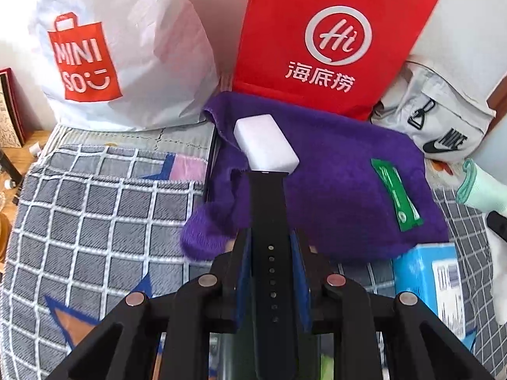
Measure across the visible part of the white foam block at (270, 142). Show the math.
Actual size ≈ 5.4 cm
Opposite edges: (246, 155), (284, 135)
Size in pixels = sqrt((284 - 246)^2 + (155 - 135)^2) = 43 px
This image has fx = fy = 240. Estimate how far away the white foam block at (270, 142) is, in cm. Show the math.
Distance from the camera = focal length * actual size / size in pixels = 240 * 5.4 / 43 = 30.1 cm
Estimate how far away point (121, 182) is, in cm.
23.7
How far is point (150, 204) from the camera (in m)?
0.23
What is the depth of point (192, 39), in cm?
21.6
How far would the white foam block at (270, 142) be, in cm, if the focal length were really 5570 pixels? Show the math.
Distance from the camera = focal length * actual size / size in pixels = 5570 * 5.4 / 43 = 699.5 cm
